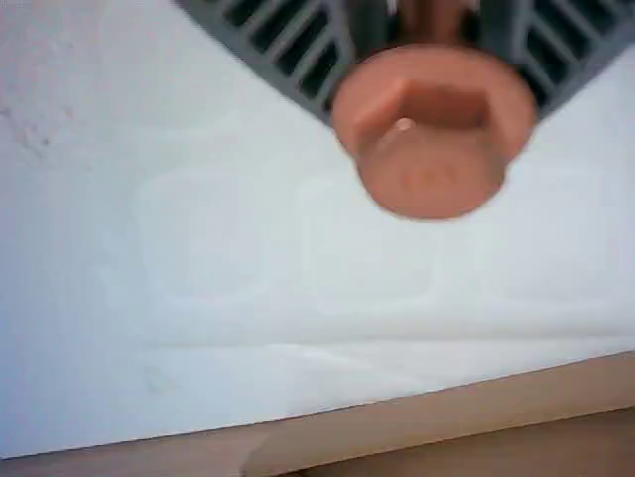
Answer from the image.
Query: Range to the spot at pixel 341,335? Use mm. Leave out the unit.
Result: 311
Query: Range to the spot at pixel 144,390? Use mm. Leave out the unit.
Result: 289
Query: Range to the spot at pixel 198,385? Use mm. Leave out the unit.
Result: 295
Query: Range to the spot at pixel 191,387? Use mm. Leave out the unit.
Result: 294
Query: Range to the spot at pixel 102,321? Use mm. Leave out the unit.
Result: 294
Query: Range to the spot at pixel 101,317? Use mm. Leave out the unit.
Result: 294
